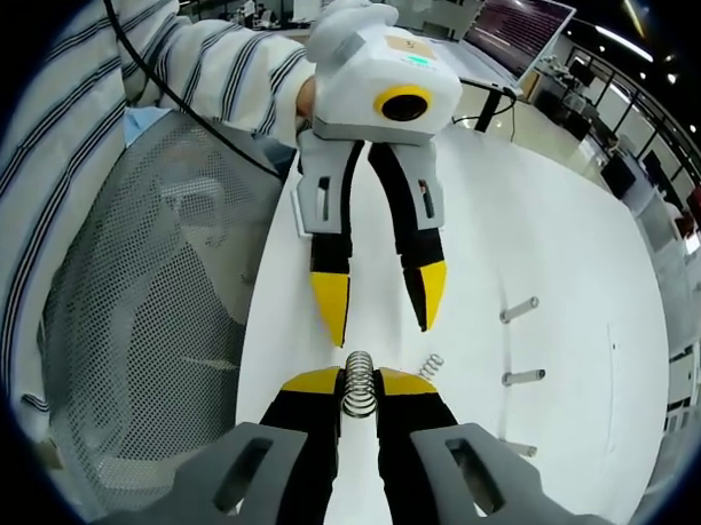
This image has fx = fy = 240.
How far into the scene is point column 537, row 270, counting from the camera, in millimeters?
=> 277 mm from the camera.
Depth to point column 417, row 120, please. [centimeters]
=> About 10.9 cm from the camera.
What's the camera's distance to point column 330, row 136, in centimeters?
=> Its depth is about 12.7 cm.
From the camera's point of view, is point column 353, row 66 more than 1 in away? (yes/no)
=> Yes.
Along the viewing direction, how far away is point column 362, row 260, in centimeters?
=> Close to 26.8 cm.
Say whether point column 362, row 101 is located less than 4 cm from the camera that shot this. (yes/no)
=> No.
